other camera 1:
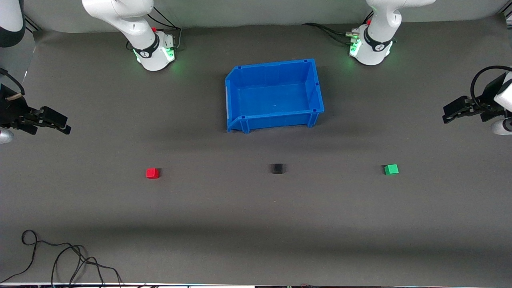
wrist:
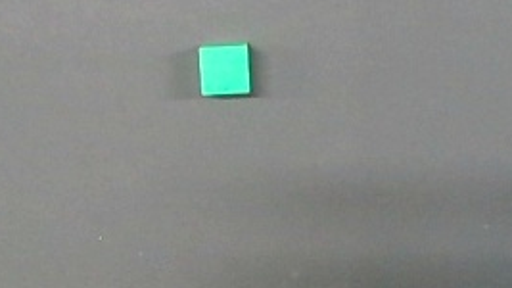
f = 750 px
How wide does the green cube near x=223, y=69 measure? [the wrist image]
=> 4.0 cm.
